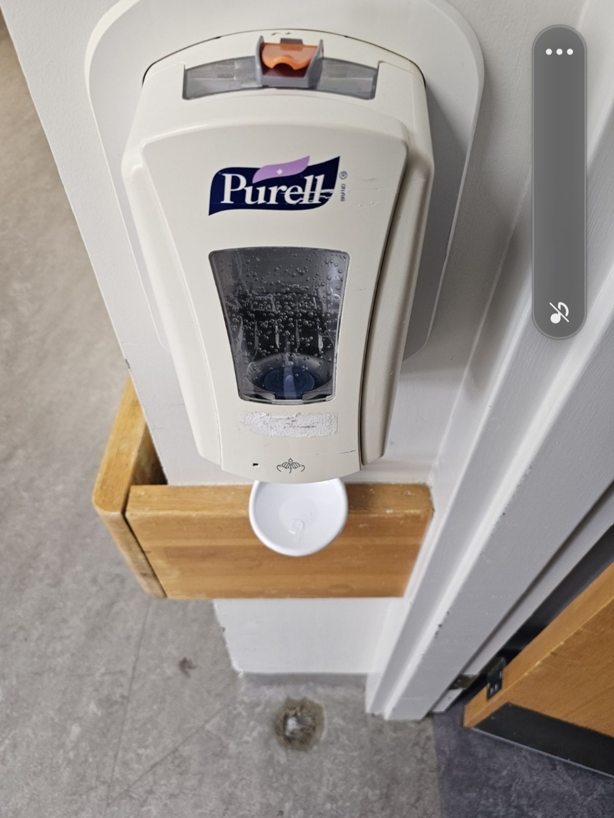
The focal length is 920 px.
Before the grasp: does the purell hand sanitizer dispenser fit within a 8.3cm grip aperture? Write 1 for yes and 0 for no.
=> 0
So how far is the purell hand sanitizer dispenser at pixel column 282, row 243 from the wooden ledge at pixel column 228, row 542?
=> Close to 40.5cm.
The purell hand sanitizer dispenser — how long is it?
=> It measures roughly 24.6cm.
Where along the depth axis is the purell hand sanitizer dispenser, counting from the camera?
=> Roughly 44.1cm from the viewpoint.
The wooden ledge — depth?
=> I'd say 79.2cm.
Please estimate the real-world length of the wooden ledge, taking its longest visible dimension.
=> About 27.9cm.
